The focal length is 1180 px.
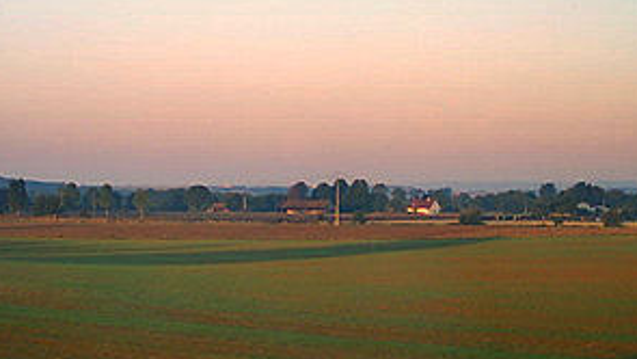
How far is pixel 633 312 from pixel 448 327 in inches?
323

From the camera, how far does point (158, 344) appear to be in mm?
26435

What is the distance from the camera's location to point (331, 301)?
3904cm

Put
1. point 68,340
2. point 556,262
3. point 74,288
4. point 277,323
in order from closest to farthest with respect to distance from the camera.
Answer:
1. point 68,340
2. point 277,323
3. point 74,288
4. point 556,262

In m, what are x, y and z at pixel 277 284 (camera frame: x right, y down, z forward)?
(-1.61, 4.11, 46.36)

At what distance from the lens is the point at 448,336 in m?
29.8

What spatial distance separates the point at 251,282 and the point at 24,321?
1749cm

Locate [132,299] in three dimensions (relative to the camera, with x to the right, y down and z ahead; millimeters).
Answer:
(-6066, 3916, 38549)

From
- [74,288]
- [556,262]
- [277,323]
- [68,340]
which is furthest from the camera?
[556,262]

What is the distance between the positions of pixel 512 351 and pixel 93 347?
30.8 ft

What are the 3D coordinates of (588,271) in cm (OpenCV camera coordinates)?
(1306, 444, 5740)

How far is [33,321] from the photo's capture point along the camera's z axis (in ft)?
99.9

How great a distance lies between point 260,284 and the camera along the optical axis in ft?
151

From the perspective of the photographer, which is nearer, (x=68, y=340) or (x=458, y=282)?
(x=68, y=340)

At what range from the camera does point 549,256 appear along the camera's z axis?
232 ft

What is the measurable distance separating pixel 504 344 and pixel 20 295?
17.4 metres

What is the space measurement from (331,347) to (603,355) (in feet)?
19.9

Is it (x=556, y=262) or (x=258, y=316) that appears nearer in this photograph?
(x=258, y=316)

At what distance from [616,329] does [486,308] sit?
6526 millimetres

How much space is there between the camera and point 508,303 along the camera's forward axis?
39.7 metres

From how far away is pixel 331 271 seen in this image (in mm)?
55080

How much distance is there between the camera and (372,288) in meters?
45.2

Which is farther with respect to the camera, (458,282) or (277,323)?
(458,282)
